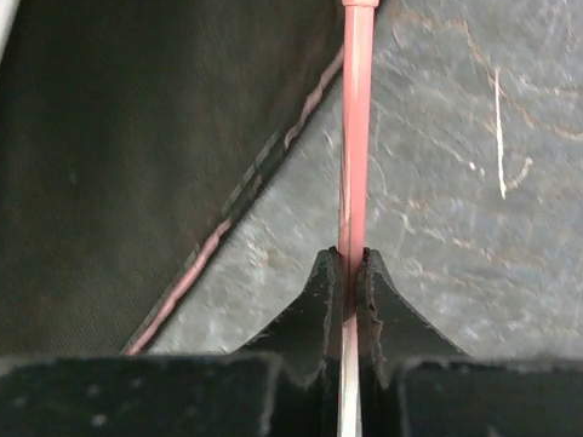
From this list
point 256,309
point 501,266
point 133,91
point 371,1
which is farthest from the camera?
point 501,266

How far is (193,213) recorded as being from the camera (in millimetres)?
242

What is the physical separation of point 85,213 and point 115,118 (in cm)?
4.3

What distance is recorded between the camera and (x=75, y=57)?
0.211 meters

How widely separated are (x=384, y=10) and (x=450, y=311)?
0.167 m

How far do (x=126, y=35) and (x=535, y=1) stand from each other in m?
0.188

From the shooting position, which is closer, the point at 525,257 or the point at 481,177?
the point at 481,177

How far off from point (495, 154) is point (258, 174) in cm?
12.3

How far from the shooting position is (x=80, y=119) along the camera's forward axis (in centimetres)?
22.0

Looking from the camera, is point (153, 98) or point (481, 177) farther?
point (481, 177)

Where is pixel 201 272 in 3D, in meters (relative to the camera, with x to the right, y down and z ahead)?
(-0.041, 0.025, 0.253)

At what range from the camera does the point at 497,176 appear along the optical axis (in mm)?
268

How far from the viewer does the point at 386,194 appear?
0.847ft

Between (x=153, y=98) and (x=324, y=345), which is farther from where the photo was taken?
(x=153, y=98)

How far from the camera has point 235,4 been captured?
0.216 metres

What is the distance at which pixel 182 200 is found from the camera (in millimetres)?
239

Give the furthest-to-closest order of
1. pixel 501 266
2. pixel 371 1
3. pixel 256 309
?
pixel 501 266 → pixel 256 309 → pixel 371 1

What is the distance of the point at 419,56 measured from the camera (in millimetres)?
238

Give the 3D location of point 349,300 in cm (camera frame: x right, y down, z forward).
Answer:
(1.2, 1.6, 10.3)

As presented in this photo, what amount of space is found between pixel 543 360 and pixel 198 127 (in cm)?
25.5

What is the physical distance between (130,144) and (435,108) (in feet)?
0.460

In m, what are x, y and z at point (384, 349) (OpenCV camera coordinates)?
(0.014, 0.020, 0.079)

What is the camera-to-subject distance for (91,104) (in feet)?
0.717
